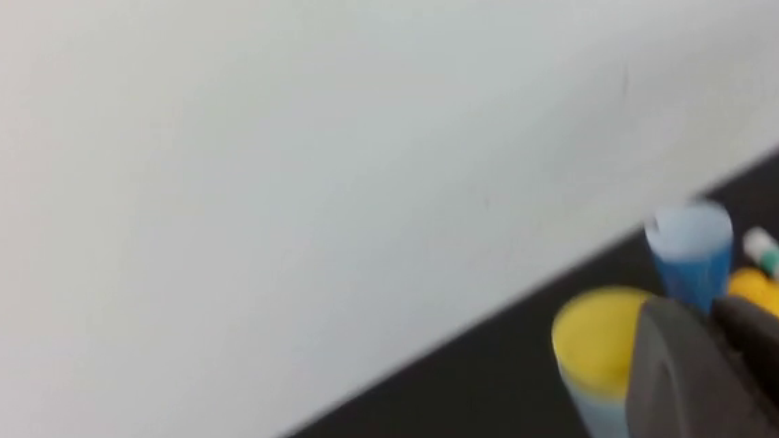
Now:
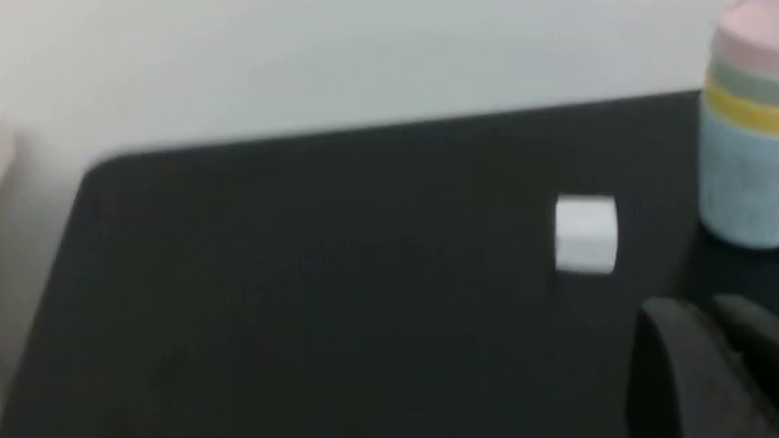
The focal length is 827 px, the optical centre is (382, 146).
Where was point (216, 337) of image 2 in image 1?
out of view
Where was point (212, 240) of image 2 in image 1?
out of view
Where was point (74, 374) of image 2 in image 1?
out of view
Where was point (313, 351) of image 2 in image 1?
out of view
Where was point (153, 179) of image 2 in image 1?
out of view
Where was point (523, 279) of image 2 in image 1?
out of view
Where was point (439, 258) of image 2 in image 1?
out of view
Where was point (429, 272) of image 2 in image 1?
out of view
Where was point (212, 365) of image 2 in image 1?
out of view
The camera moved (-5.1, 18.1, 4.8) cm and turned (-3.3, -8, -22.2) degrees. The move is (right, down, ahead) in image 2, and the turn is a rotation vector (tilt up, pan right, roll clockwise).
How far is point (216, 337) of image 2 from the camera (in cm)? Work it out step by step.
Match in image 1: out of view, so can't triangulate
Depth by eye ~ 46.4 cm
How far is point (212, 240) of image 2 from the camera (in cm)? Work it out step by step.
Match in image 1: out of view, so can't triangulate
Depth by eye ~ 54.4 cm
